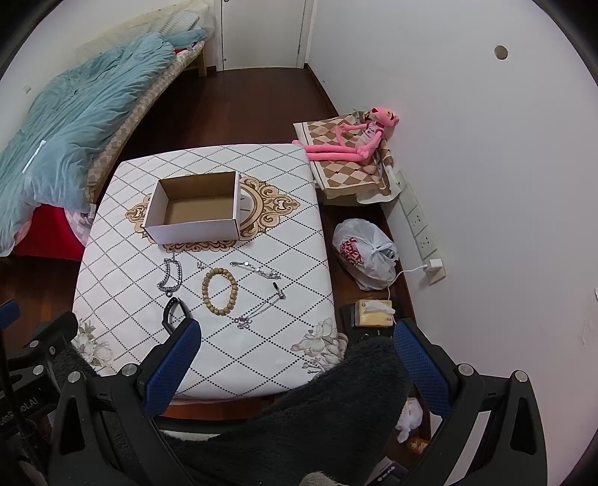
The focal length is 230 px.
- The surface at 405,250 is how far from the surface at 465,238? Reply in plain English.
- The surface at 465,238 and the surface at 405,250 sit about 31.3cm from each other.
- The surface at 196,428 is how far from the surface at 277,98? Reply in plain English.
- The surface at 277,98 and the surface at 196,428 sit about 197.8cm from each other.
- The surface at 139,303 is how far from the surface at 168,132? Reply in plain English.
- The surface at 168,132 and the surface at 139,303 sit about 140.5cm from each other.
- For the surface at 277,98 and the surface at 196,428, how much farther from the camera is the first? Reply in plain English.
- Compared with the surface at 196,428, the surface at 277,98 is farther from the lens by 122.5cm.
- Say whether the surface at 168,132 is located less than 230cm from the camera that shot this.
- yes
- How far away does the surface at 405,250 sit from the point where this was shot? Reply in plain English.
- The z-distance from the camera to the surface at 405,250 is 82.4cm.
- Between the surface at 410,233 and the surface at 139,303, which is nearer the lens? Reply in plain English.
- The nearer to the camera, of the surface at 139,303 and the surface at 410,233, is the surface at 139,303.
